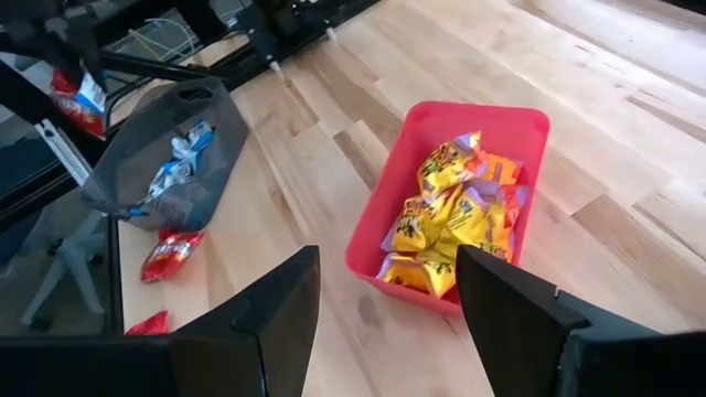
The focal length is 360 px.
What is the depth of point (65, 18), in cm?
35.5
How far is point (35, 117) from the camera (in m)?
0.487
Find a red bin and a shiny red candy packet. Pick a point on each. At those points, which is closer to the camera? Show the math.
Red bin: at (513, 127), depth ≈ 32.6 cm
Shiny red candy packet: at (170, 254), depth ≈ 41.1 cm
Compare the depths: 32.6 < 41.1
Closer to the camera: red bin
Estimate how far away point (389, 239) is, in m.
0.335
